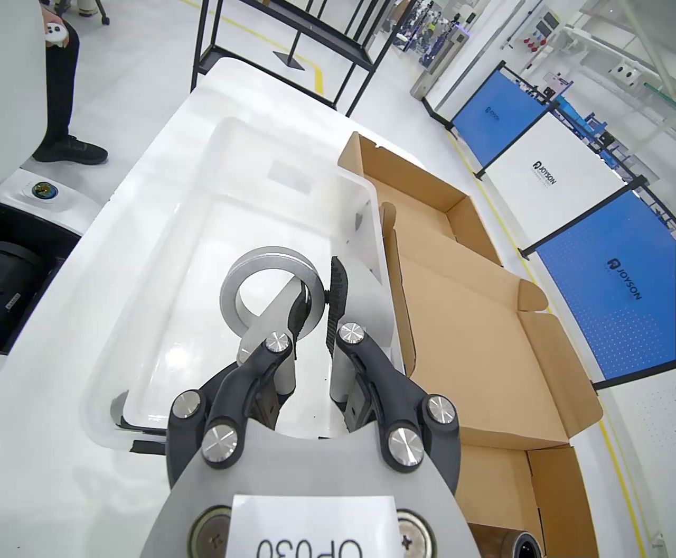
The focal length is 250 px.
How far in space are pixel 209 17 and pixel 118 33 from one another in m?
1.168

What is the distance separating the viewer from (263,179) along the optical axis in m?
0.339

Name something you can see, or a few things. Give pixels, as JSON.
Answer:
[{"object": "metal ring", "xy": [266, 259]}]

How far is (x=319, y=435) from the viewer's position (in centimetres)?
23.8

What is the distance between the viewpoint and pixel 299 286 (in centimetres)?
12.2

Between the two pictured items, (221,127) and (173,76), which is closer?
(221,127)

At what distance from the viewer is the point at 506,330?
14.66 inches

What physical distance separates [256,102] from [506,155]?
12.606ft

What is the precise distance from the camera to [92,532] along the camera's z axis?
5.96 inches

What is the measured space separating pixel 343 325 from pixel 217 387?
46 mm

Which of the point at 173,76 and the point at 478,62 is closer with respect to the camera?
the point at 173,76

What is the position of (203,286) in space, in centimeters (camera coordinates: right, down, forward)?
(-11.9, 0.8, 26.5)

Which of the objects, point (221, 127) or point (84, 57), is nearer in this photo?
point (221, 127)

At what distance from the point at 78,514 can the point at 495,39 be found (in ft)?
17.918

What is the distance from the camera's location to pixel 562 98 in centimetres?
331.6

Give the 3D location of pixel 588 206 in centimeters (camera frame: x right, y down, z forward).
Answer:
(255.8, -69.4, 218.1)

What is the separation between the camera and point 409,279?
0.326 metres

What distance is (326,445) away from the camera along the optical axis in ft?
0.201
